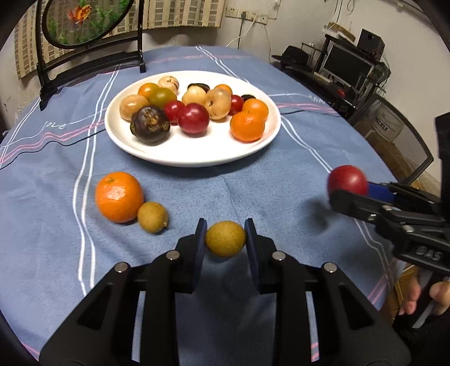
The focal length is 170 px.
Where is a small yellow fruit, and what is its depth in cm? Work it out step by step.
Location: (225, 238)
Edges: (212, 252), (239, 224)
Apparent size = √((239 − 212)² + (252 − 224)²) = 39 px
Physical size ≈ 2.6 cm
Depth = focal length × physical size ÷ apparent size = 170 × 2.6 ÷ 39 = 11.3 cm
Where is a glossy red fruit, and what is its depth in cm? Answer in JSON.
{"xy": [349, 178], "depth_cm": 11.0}
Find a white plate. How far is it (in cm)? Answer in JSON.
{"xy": [216, 147], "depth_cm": 20.8}
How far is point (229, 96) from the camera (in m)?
0.219
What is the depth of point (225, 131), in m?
0.230
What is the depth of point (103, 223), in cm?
12.5
